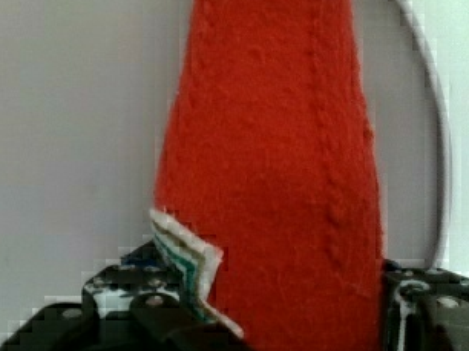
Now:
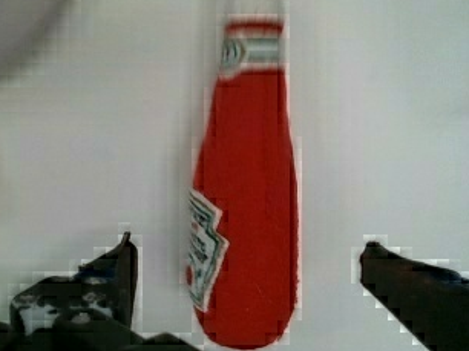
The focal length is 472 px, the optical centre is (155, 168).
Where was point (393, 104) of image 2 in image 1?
out of view
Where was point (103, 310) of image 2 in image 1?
on the gripper
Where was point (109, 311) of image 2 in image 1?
on the gripper
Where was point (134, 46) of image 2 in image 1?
out of view
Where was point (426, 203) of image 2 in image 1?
out of view
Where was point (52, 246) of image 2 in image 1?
out of view
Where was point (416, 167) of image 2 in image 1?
out of view
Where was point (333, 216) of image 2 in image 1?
out of view
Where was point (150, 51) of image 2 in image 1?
out of view
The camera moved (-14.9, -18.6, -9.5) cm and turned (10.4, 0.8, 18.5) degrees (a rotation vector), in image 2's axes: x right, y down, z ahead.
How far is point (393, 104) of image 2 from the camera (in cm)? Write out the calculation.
Match in image 1: out of view, so can't triangulate
Depth ≈ 27.2 cm
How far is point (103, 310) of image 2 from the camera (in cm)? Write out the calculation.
Match in image 1: it moves with the camera, so can't triangulate
Depth ≈ 10.4 cm
